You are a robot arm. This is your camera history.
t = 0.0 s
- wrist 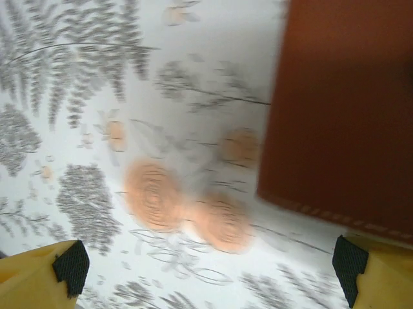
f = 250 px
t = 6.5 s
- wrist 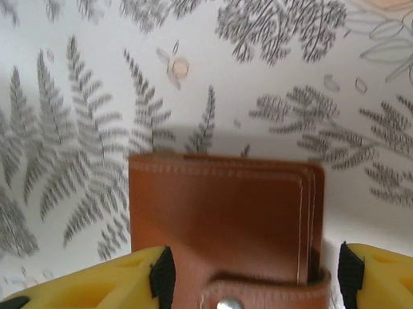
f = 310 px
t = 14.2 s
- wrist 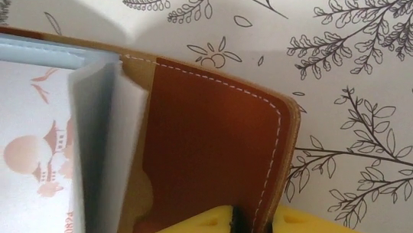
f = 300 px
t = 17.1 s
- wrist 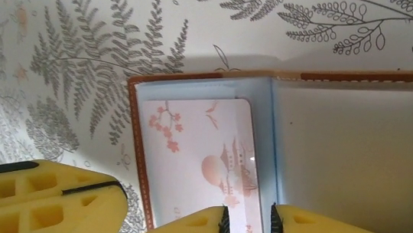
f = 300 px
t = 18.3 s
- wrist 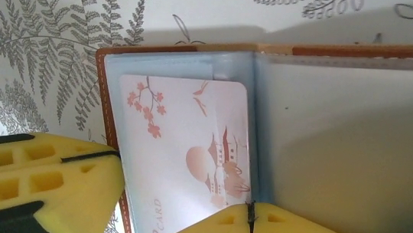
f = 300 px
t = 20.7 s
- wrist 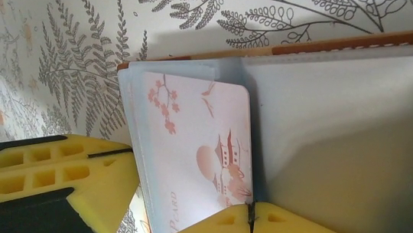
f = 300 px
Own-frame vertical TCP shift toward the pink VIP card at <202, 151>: up
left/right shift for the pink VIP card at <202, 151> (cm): 1.6 to the left
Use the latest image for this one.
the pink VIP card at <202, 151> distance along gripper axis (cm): 1.6
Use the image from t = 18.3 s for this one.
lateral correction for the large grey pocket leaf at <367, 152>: right
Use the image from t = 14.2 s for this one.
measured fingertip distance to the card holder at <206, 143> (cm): 2.7
